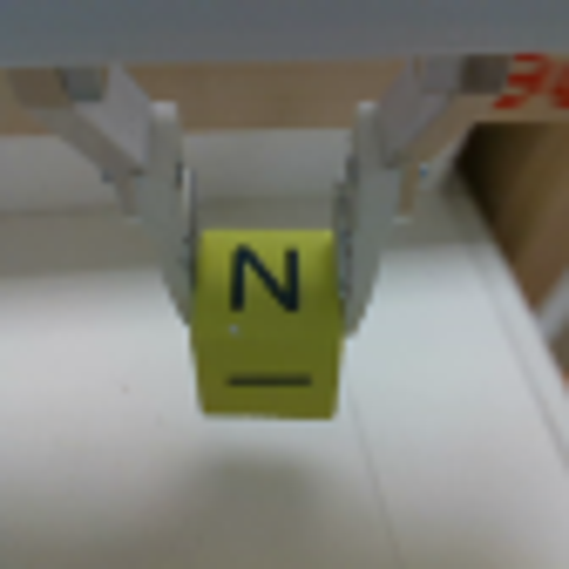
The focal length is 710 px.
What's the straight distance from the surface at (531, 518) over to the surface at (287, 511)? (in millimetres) That's roughly 100 mm.
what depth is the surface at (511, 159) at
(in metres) It's 0.360 m away.
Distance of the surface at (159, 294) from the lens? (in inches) 13.1 in or so.
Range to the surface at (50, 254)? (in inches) It's 13.3 in away.
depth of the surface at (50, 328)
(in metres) About 0.314 m.
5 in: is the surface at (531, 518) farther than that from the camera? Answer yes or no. Yes
